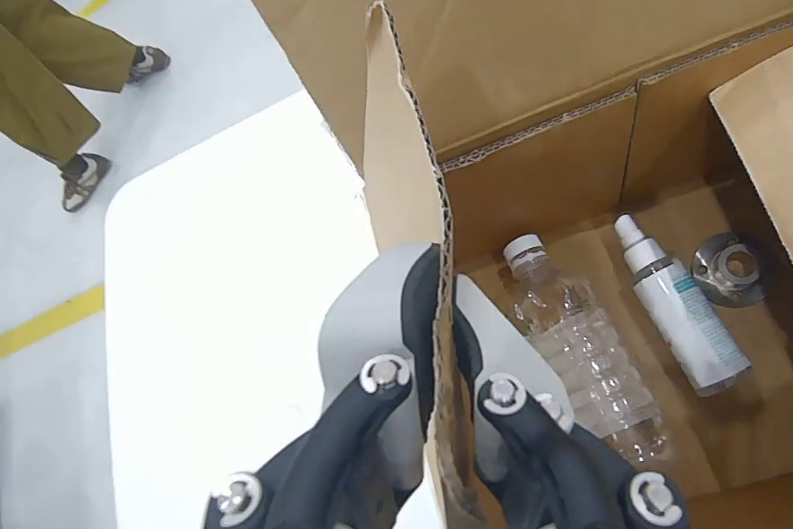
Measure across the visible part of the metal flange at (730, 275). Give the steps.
Actual size ≈ 5.8 cm
Edge pixels: (708, 239), (749, 306)
Apparent size = √((749 - 708)² + (306 - 239)²) = 79 px
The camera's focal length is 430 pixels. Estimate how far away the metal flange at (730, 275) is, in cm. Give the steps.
Distance = focal length · actual size / apparent size = 430 · 5.8 / 79 = 31.6 cm
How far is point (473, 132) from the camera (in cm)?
22.6
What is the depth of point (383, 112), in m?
0.144
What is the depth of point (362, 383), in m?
0.087
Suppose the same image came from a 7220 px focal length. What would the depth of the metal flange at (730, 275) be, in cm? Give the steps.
Distance = focal length · actual size / apparent size = 7220 · 5.8 / 79 = 530.1 cm
